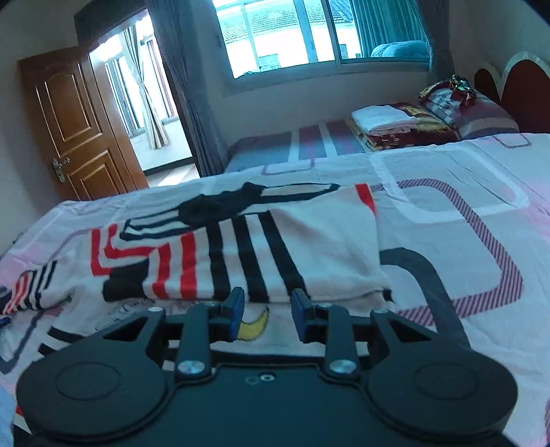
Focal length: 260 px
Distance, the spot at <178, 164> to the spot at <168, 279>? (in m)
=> 3.50 m
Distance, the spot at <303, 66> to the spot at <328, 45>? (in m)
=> 0.31 m
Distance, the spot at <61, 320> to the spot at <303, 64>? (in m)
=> 1.95 m
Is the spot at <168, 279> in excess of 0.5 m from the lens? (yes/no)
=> No
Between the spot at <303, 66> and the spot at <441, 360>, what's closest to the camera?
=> The spot at <441, 360>
